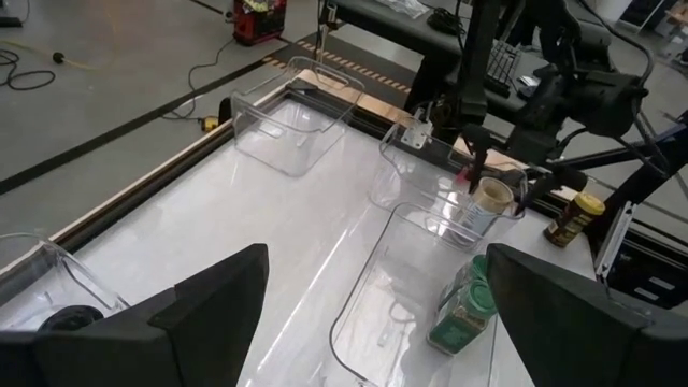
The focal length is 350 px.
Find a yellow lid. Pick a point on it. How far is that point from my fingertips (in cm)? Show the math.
Where the fingertips would meet: at (379, 258), depth ≈ 11.0 cm
Yellow lid: at (586, 200), depth ≈ 62.7 cm
Ahead = object depth − fingertip depth = 62.7 − 11.0 = 51.7 cm
Right of the fingertips ≈ 42.5 cm
Down from the fingertips ≈ -1.3 cm
Total distance = √(ahead² + right² + down²) = √(51.7² + 42.5² + (-1.3)²) = 66.9 cm
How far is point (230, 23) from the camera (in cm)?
312.0
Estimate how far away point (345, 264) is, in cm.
51.6
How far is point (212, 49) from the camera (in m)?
2.702
